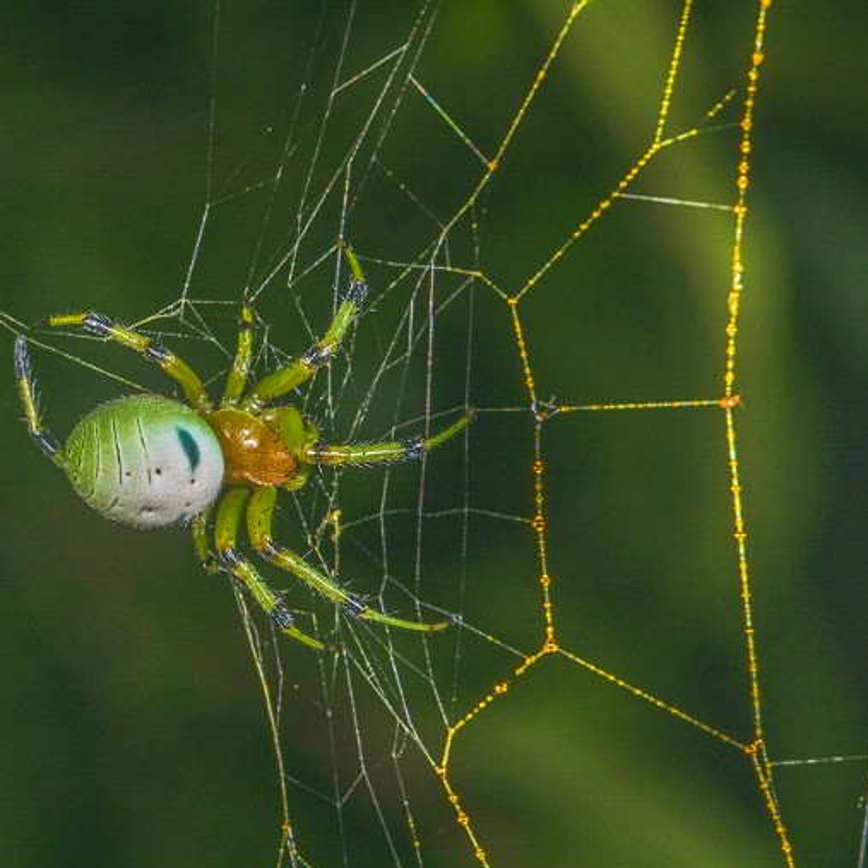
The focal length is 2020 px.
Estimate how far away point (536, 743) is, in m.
0.091
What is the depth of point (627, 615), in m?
0.094
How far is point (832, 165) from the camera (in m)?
0.091
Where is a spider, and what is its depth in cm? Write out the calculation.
Location: (216, 454)
Opposite edges: (14, 375), (452, 618)
Size in pixels = √((452 − 14)² + (618 − 375)²) = 501 px
True size ≈ 2.2 cm
Distance from the camera = focal length × true size ÷ size in pixels = 2020 × 2.2 ÷ 501 = 8.9 cm
